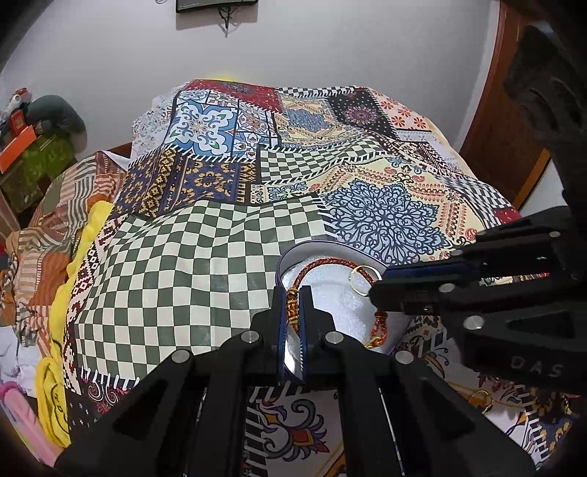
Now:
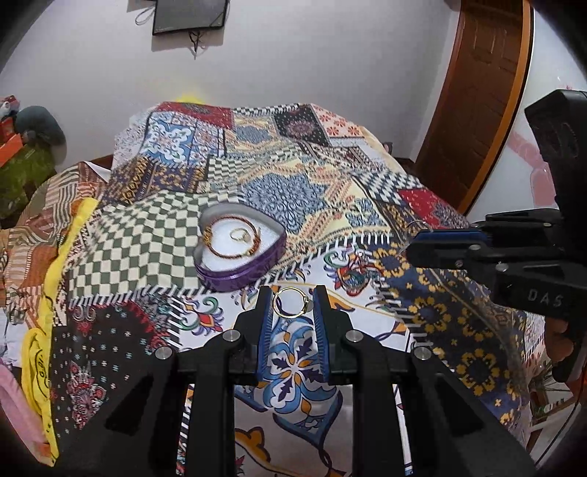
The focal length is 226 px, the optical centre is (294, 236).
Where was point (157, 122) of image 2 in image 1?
[187, 103]
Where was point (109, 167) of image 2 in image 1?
[128, 158]
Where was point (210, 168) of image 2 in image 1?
[262, 163]
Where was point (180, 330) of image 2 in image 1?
[266, 460]
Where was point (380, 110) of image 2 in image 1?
[426, 98]
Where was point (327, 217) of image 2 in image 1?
hidden
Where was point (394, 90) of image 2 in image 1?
[440, 78]
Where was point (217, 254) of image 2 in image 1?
hidden
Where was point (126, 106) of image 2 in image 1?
[151, 89]
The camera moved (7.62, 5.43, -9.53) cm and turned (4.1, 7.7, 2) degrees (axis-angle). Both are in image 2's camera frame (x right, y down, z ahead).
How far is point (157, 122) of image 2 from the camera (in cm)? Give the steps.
In image 1: (187, 103)
Lens distortion: too large to triangulate
Estimated depth: about 41.1 cm
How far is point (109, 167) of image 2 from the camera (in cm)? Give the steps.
In image 1: (128, 158)
Lens distortion: too large to triangulate
Estimated depth: about 60.0 cm
